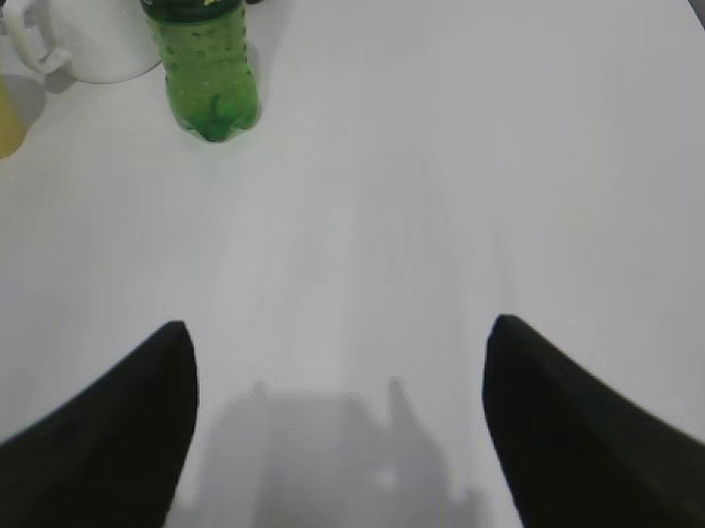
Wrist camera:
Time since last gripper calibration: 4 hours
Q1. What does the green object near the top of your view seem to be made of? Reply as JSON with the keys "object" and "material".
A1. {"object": "green bottle", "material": "plastic"}

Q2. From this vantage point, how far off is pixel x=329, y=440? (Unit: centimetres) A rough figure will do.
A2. 25 centimeters

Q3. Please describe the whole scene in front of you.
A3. You are looking down at a shiny white surface that is mostly empty. Along the top left are a white mug, the lower part of a green bottle and a bit of something yellow, all cut off by the edge of the view. The two dark fingers of your gripper reach in from the bottom, and the surface reflects them faintly.

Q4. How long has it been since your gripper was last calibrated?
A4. It has been 4 hours since your gripper was last calibrated.

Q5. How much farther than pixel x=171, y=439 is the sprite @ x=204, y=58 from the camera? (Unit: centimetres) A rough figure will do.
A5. 19 centimeters

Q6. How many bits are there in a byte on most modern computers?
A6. Eight bits

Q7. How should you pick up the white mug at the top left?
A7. Approach it slowly and grip it gently but firmly by its handle or body, keeping it upright in case there is something in it.

